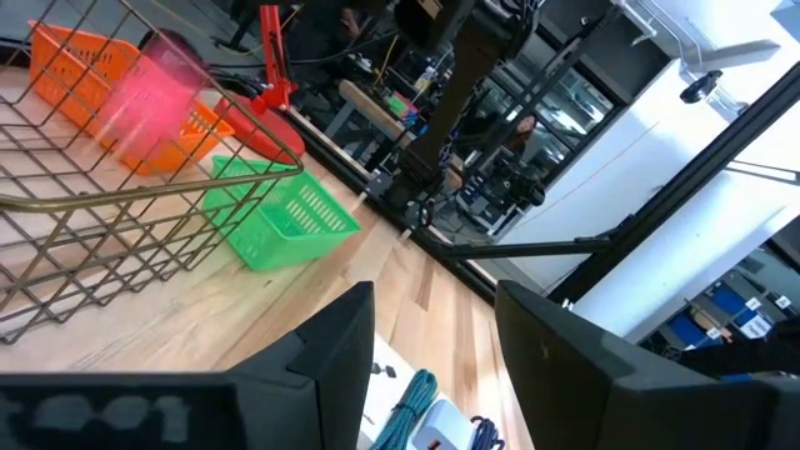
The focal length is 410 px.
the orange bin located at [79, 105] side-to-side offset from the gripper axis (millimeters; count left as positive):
+302
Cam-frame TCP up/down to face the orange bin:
up
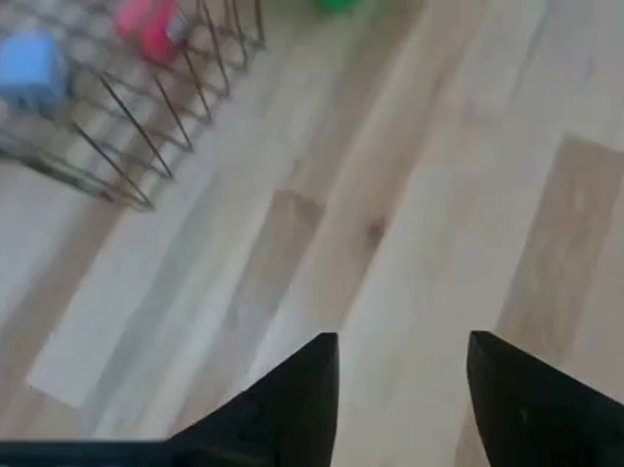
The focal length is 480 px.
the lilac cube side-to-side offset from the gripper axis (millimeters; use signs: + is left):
+247
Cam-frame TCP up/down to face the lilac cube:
up
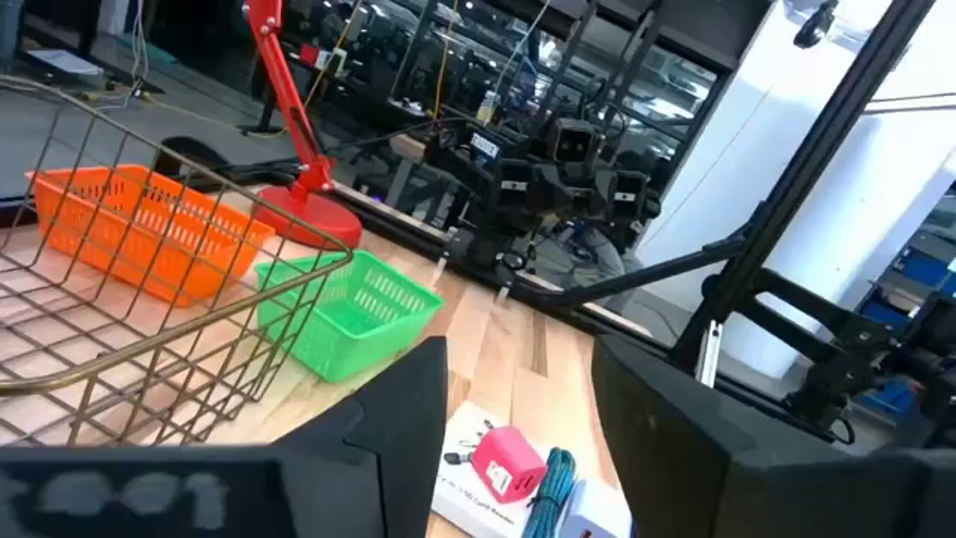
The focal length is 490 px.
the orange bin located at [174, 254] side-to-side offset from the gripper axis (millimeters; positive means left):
+256
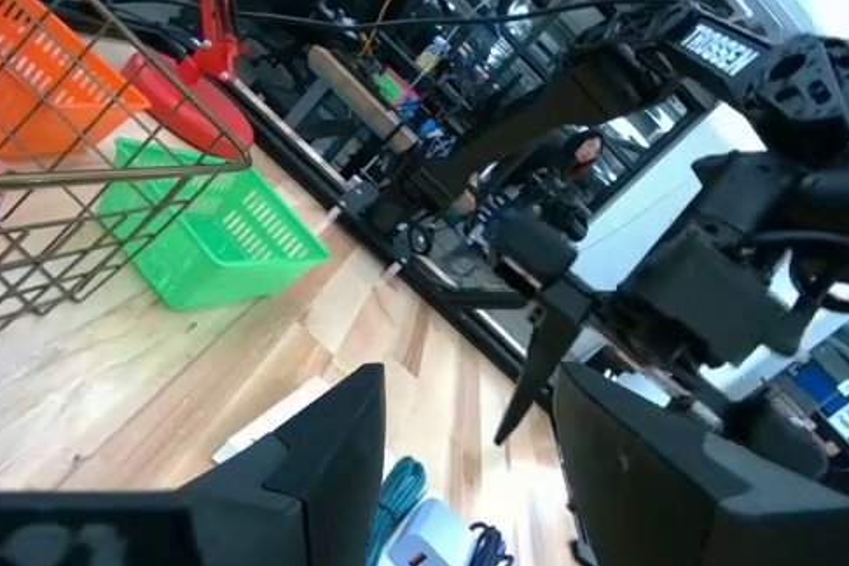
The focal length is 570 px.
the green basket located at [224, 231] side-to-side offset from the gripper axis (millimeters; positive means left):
+184
